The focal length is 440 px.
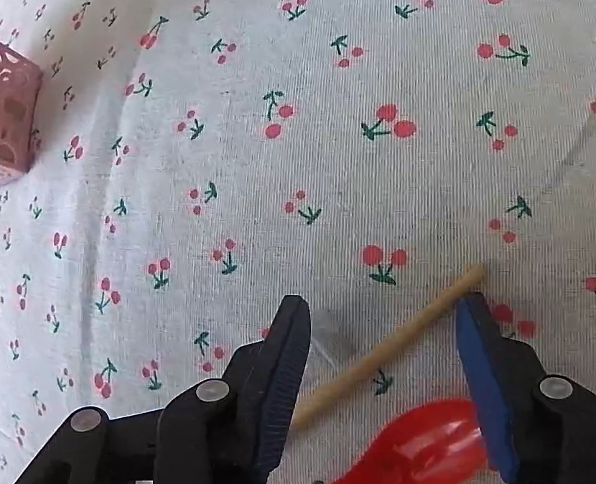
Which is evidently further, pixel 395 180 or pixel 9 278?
pixel 9 278

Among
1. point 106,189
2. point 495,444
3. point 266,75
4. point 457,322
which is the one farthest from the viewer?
point 106,189

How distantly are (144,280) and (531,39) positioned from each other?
16.5 cm

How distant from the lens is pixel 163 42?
0.591 feet

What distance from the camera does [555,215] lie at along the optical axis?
0.113m

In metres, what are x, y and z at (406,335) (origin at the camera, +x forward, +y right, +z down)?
(0.126, 0.031, 0.028)

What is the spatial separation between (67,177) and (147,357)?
95 mm

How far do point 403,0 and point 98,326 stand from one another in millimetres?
177

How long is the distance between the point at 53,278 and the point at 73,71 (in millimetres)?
107

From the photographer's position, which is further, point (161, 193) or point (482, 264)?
point (161, 193)

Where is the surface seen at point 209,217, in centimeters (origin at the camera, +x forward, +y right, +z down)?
(15.7, -3.2, -0.8)

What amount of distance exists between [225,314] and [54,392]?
11.1 cm

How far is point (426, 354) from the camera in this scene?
12.3 centimetres

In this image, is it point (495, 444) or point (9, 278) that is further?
point (9, 278)

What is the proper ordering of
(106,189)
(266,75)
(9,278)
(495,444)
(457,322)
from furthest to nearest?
(9,278) → (106,189) → (266,75) → (457,322) → (495,444)

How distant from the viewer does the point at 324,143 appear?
14.4cm

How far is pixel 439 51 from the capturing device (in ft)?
0.435

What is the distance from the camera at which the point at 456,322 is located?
0.117 m

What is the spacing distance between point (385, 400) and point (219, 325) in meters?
0.061

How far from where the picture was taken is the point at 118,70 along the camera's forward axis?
0.189 m

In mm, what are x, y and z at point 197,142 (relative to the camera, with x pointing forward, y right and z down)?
(164, -39, -37)

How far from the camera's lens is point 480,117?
0.410 ft

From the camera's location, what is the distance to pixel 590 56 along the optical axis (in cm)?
11.2
